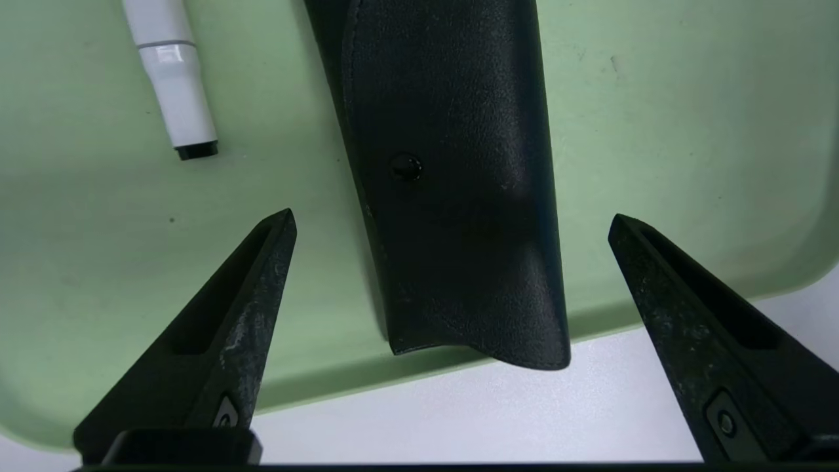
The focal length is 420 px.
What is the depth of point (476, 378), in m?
0.203
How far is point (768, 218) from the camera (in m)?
0.197
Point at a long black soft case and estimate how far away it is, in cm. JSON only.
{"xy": [451, 183], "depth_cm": 13.7}
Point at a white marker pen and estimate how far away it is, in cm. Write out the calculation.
Pixel: (174, 84)
Edges: (151, 82), (200, 68)
Apparent size = √((200 − 151)² + (82 − 68)²) = 51 px
Actual size ≈ 1.6 cm
Distance = focal length × actual size / apparent size = 420 × 1.6 / 51 = 13.2 cm
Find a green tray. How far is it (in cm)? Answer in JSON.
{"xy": [688, 132], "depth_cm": 18.0}
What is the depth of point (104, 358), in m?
0.175
